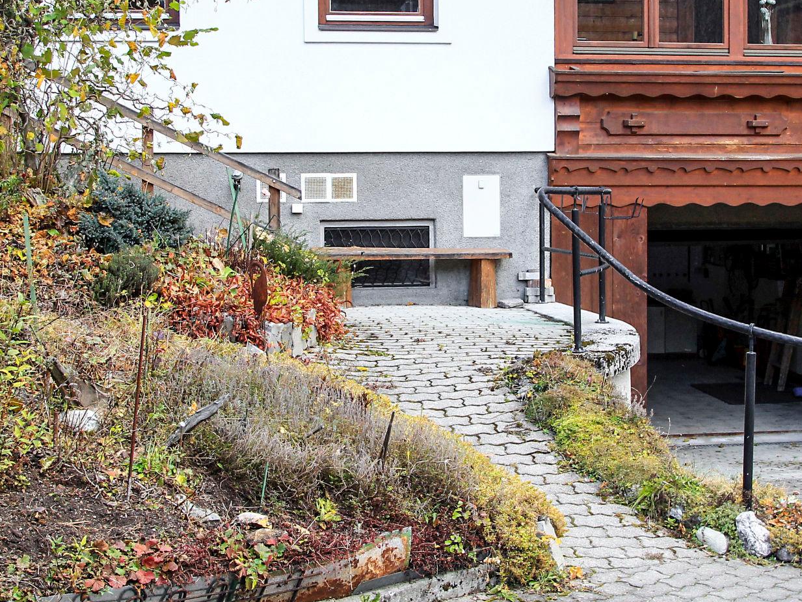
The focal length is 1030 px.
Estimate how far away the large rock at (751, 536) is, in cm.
482.8
